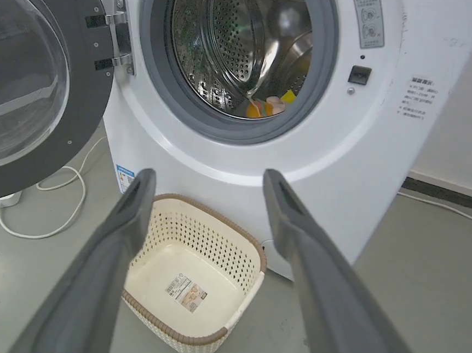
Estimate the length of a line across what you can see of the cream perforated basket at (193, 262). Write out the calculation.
Real span: about 25.3 cm
Edges: (150, 329), (224, 217)
Span in the image = sqrt((224 - 150)^2 + (329 - 217)^2) = 134 px
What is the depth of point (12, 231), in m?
0.736
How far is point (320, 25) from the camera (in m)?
0.333
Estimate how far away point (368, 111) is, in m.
0.353
